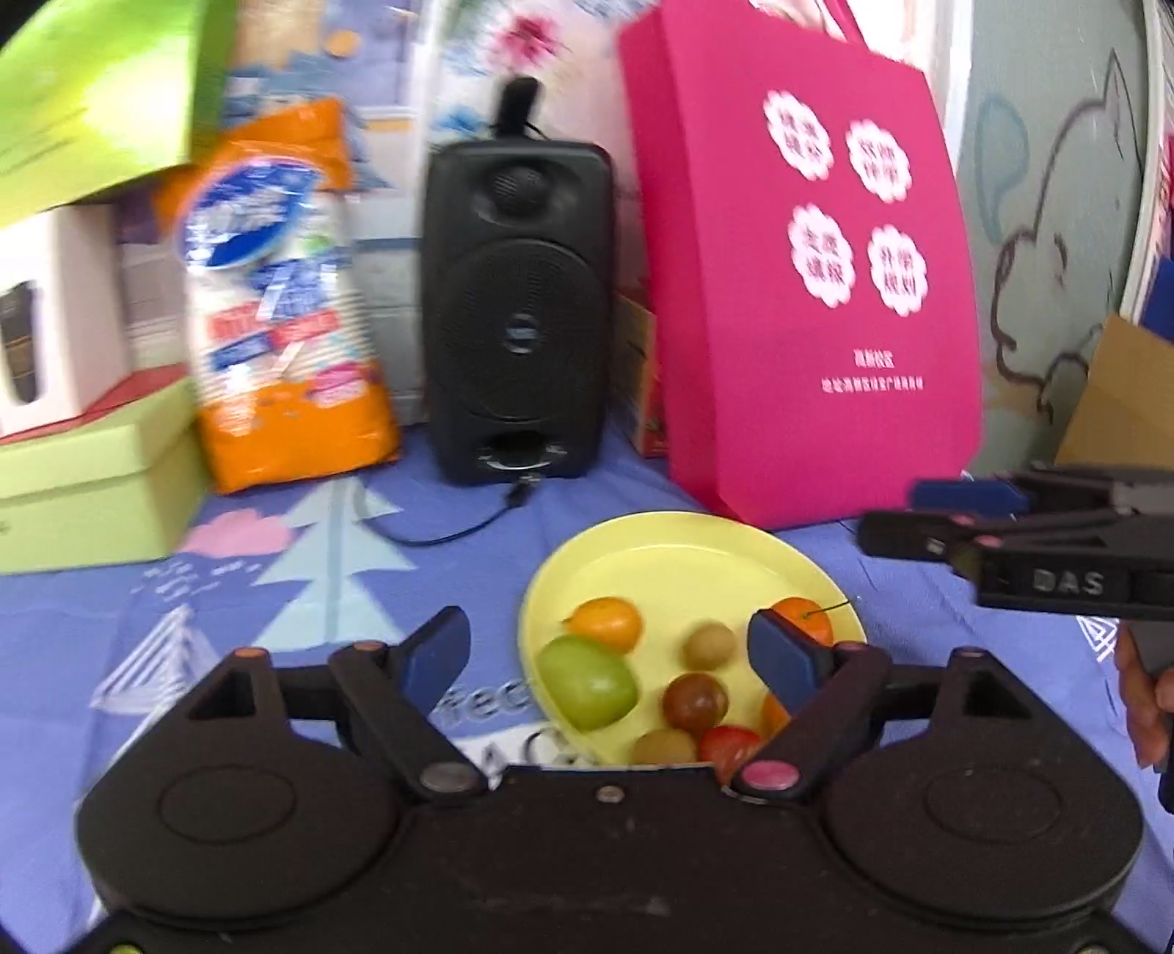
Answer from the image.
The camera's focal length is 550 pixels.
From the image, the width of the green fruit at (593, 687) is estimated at 1.4 inches.
